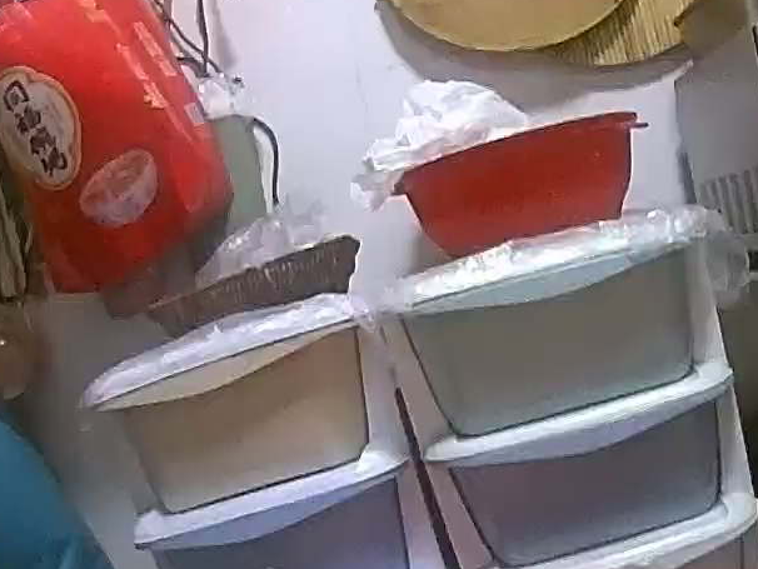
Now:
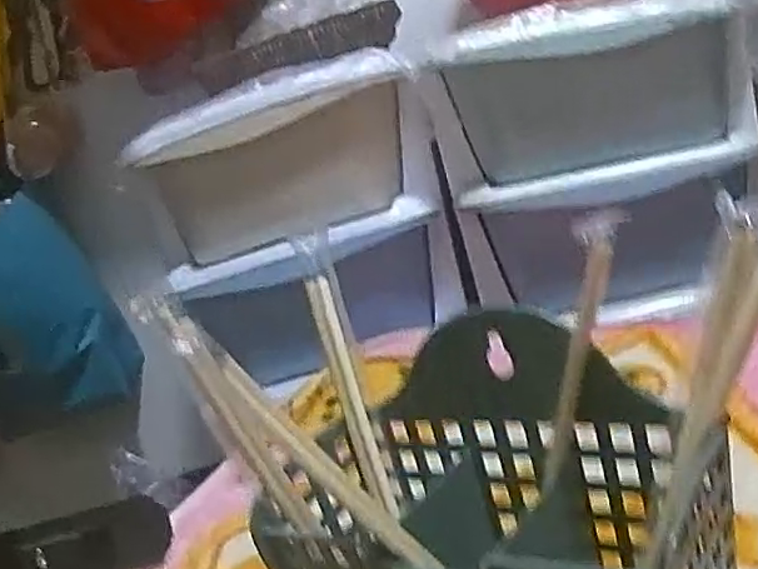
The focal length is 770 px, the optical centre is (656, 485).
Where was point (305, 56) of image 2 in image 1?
[263, 299]
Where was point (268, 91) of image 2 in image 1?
[227, 338]
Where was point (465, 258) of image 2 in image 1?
[437, 510]
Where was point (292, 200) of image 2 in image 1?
[257, 452]
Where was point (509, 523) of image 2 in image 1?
out of view
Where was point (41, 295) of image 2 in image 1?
[15, 522]
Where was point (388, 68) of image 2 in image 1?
[346, 316]
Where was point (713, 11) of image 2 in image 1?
[672, 243]
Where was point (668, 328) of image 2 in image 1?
out of view
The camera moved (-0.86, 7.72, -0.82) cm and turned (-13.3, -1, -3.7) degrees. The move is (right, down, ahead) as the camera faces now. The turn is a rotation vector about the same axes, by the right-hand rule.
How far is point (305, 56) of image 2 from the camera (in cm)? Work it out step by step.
Same point in image 1: (263, 299)
Lens distortion: too large to triangulate
Estimated depth ≈ 67.9 cm
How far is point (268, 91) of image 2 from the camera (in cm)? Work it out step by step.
Same point in image 1: (227, 338)
Lens distortion: too large to triangulate
Estimated depth ≈ 64.5 cm
